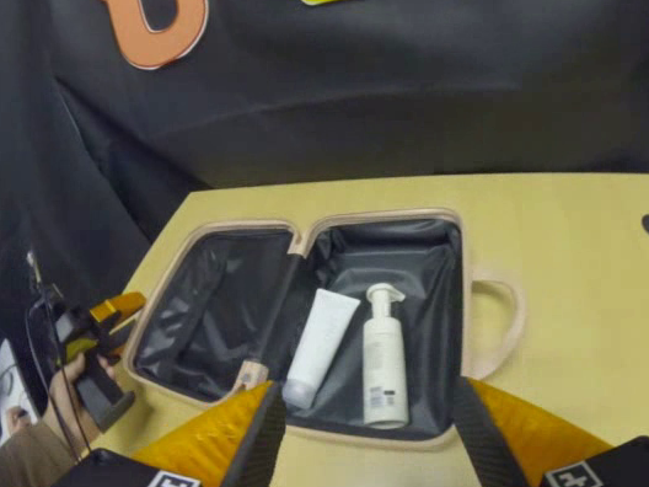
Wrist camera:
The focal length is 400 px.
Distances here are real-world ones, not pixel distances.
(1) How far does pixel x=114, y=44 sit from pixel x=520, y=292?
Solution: The distance separating pixel x=520, y=292 and pixel x=114, y=44 is roughly 86.3 cm.
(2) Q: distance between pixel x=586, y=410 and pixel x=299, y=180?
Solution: Going straight from pixel x=586, y=410 to pixel x=299, y=180 covers 65.7 cm.
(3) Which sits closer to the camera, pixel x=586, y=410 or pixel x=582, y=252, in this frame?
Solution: The nearer to the camera, of pixel x=586, y=410 and pixel x=582, y=252, is pixel x=586, y=410.
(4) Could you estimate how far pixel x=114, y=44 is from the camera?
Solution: Looking through the camera, pixel x=114, y=44 is about 63.8 cm away.
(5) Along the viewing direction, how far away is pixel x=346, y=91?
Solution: Looking through the camera, pixel x=346, y=91 is about 63.2 cm away.
